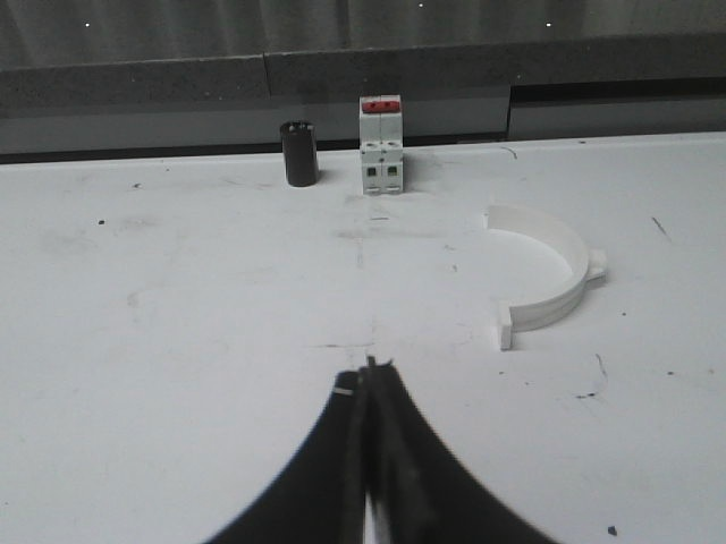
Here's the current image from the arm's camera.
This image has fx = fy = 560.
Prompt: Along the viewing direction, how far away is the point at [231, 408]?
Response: about 30.4 centimetres

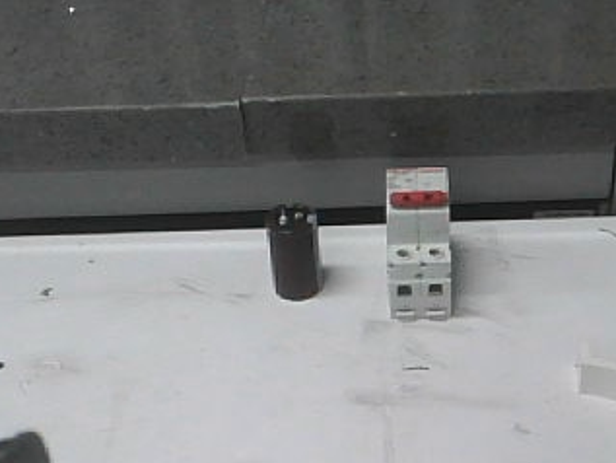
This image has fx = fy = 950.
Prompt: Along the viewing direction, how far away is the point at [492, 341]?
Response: about 52.2 centimetres

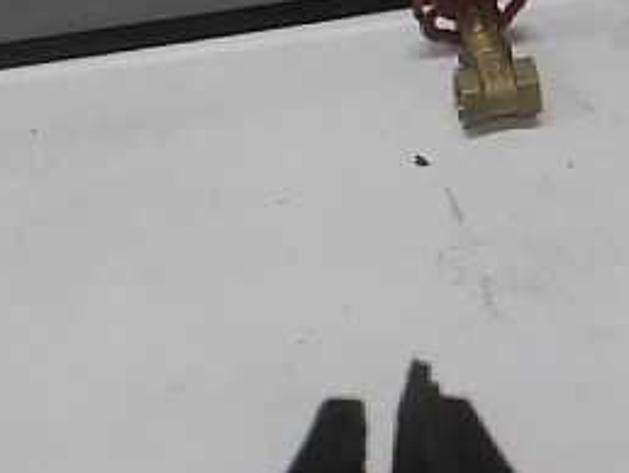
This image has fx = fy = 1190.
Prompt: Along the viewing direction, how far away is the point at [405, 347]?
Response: about 42.0 centimetres

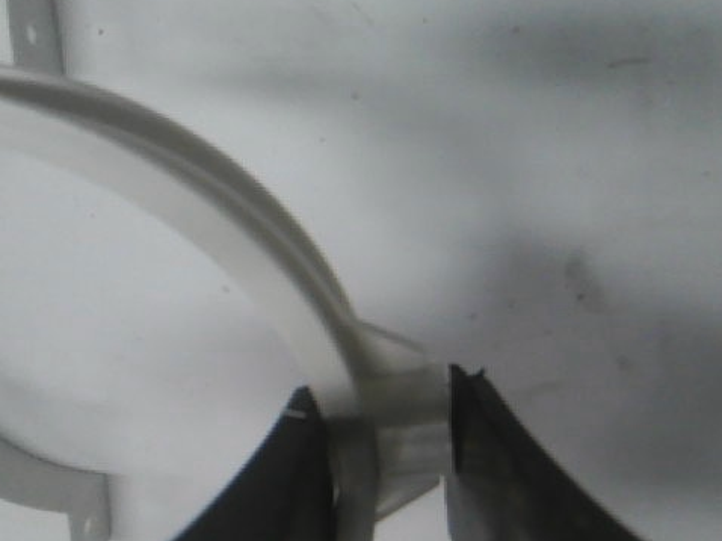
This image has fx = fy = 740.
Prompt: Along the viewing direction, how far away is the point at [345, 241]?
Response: about 19.3 centimetres

